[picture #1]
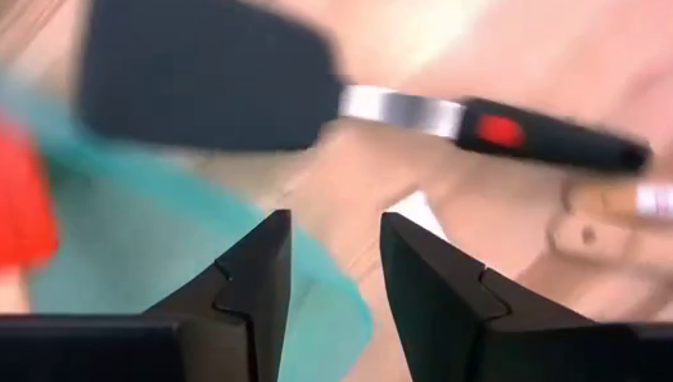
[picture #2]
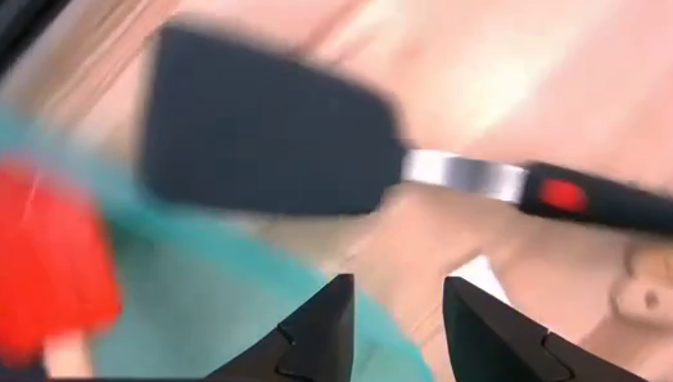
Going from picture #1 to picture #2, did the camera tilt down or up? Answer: up
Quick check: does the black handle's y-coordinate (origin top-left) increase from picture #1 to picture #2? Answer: yes
